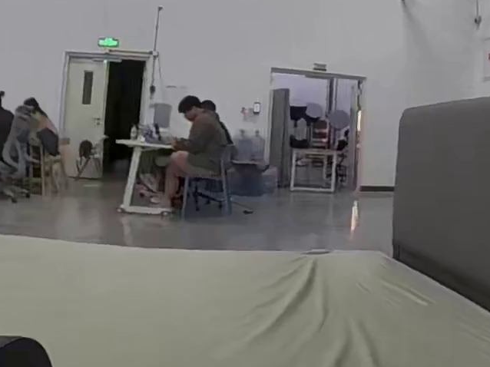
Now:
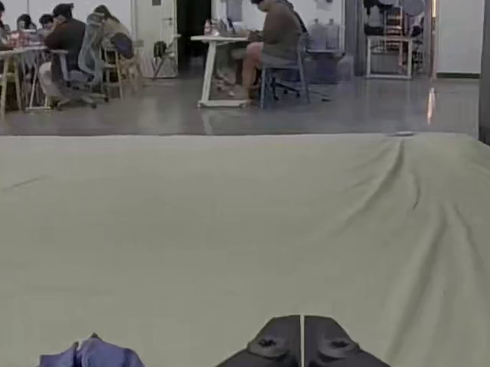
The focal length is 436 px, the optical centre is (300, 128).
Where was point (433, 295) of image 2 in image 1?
out of view
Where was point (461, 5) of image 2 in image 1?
[386, 119]
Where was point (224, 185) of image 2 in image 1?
[132, 298]
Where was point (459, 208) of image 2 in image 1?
[366, 327]
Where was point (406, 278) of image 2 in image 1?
out of view
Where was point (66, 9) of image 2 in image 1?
out of view
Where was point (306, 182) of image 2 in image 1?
[215, 299]
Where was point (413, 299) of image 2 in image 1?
out of view
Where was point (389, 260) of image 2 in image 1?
out of view
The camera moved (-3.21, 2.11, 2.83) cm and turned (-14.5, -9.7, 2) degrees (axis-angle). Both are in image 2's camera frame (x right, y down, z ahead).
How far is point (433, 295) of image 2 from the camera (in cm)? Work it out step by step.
Same point in image 1: out of view, so can't triangulate
Estimated depth ≈ 54.6 cm
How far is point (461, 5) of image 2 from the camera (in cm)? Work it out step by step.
Same point in image 1: (386, 119)
Lens distortion: too large to triangulate
Estimated depth ≈ 720.9 cm
